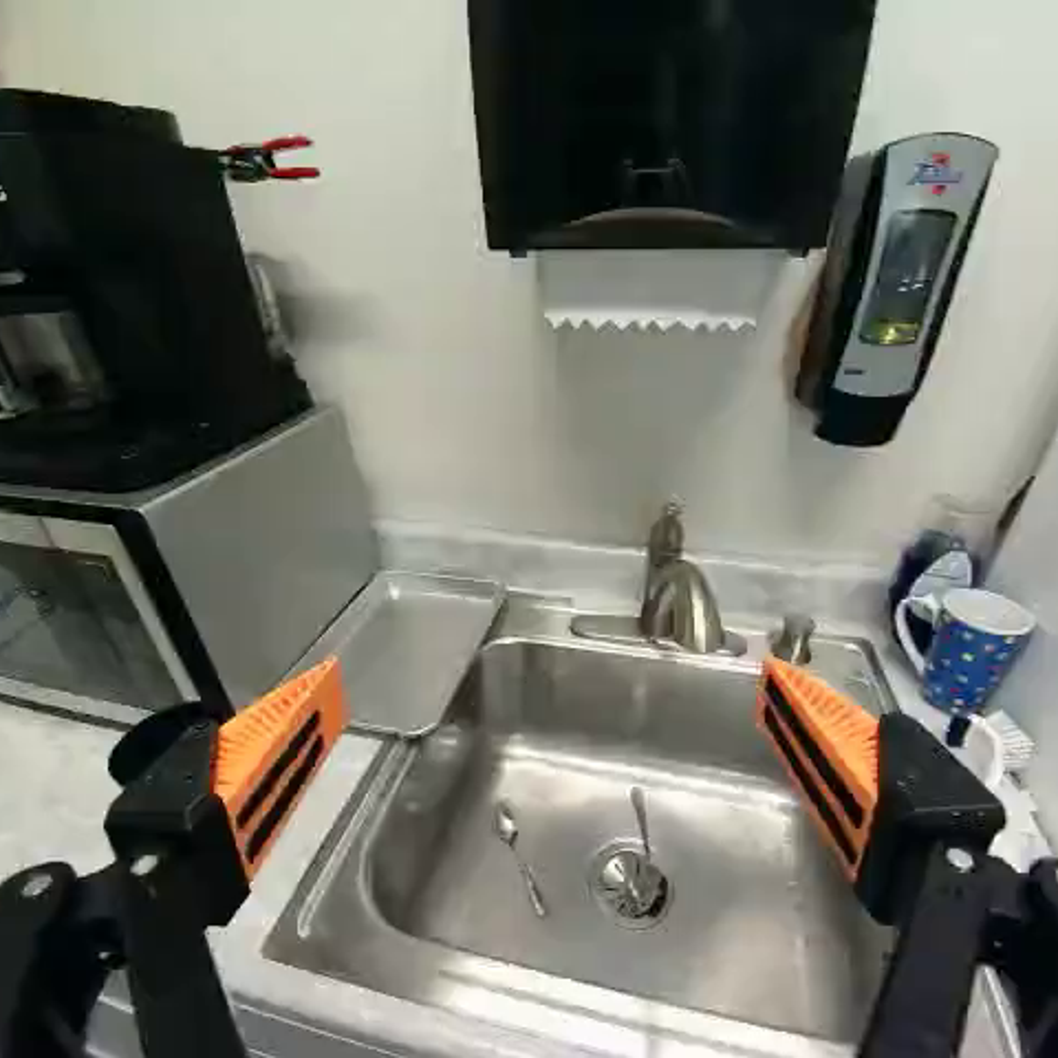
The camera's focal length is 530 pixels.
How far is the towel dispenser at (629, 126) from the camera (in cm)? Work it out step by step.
Actual size ~ 28.7 cm
Endpoints: (477, 126), (849, 126)
Size in the image = 849 - 477 = 372 px
Distance from the camera = focal length * actual size / size in the image = 530 * 28.7 / 372 = 40.9 cm
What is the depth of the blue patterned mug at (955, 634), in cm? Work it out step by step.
Actual size ~ 13.9 cm
Endpoints: (921, 686), (985, 591)
Size in the image = sqrt((985 - 921)**2 + (686 - 591)**2) = 115 px
Distance from the camera = focal length * actual size / size in the image = 530 * 13.9 / 115 = 64.1 cm
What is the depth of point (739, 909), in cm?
67.1
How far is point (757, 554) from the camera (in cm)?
81.9
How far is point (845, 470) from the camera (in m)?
0.727
